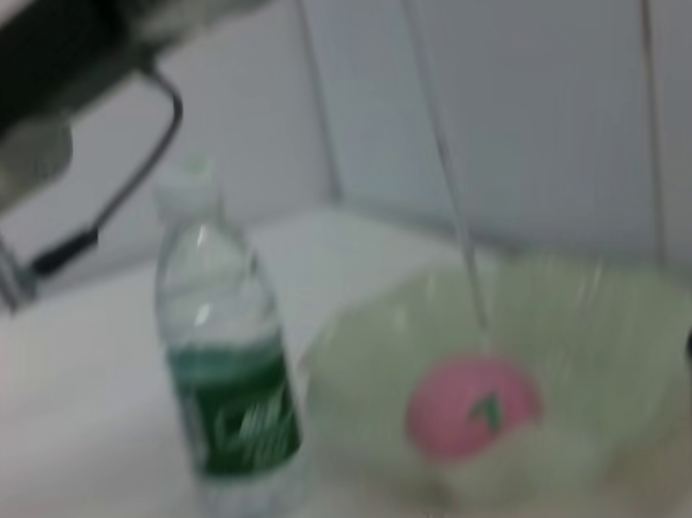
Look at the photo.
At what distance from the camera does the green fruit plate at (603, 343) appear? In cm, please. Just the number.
56.8
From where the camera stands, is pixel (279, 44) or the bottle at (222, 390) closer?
bottle at (222, 390)
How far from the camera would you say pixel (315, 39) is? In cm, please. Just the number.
94.5
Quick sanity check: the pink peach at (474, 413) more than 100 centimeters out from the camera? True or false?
false
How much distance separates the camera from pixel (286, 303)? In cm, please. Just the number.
77.3
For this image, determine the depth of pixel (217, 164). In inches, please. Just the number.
37.4
